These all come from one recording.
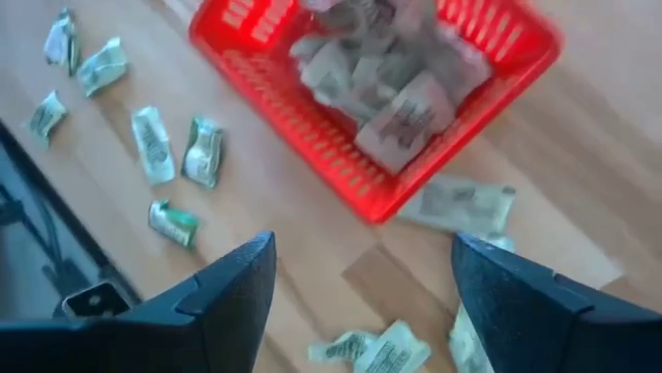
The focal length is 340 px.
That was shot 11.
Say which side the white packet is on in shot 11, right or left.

left

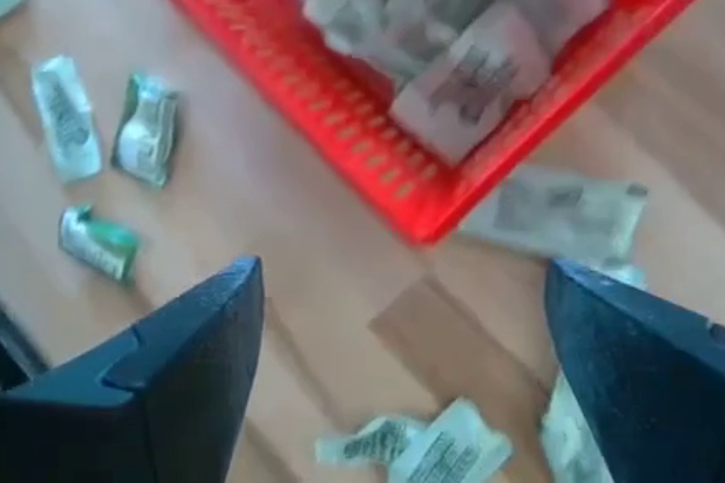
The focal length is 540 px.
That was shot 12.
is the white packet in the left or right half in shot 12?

left

